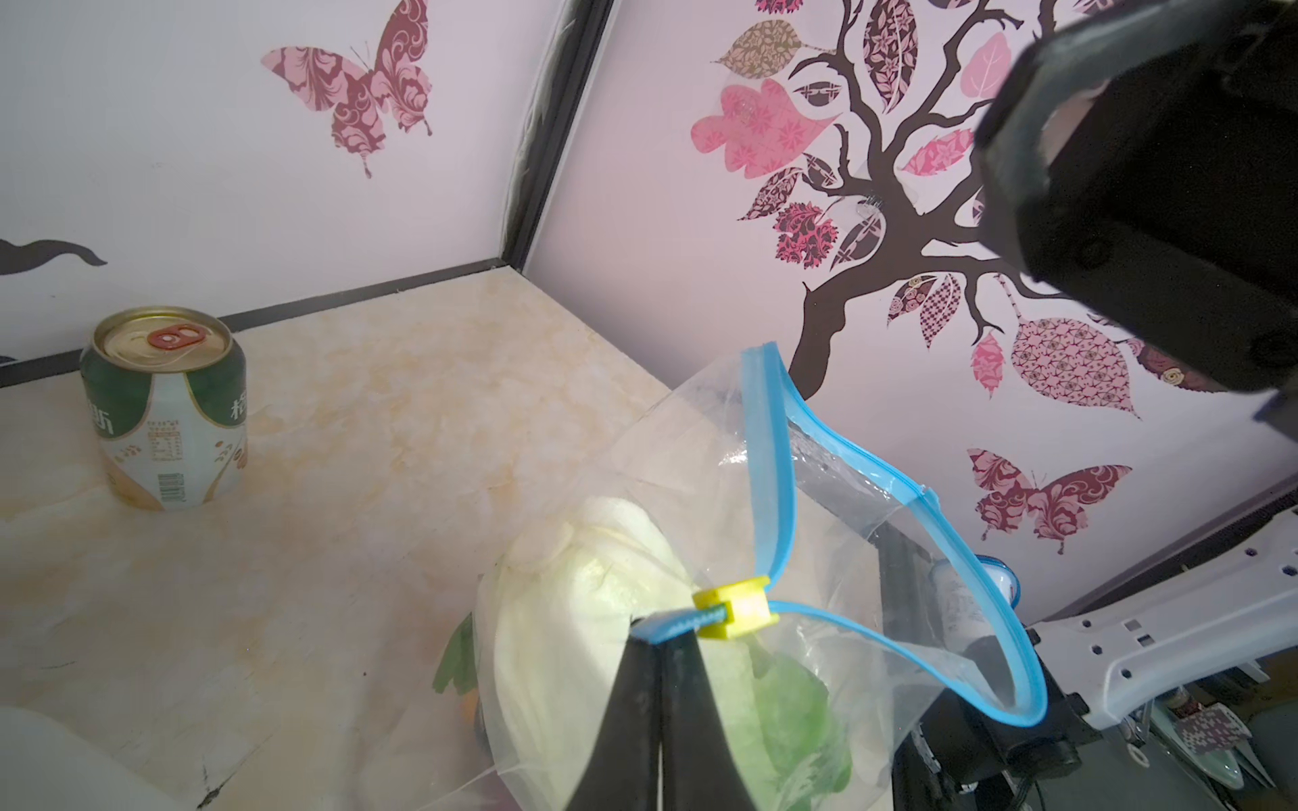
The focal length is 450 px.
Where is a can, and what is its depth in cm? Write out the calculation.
Position in the image: (164, 367)
Edge pixels: (149, 307), (194, 504)
Apparent size = √((194 − 149)² + (504 − 307)²) = 202 px
Physical size ≈ 11.8 cm
Distance = focal length × physical size ÷ apparent size = 450 × 11.8 ÷ 202 = 26.3 cm
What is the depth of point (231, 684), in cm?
25.2
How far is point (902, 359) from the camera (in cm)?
62.6
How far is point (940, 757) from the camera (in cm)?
40.4
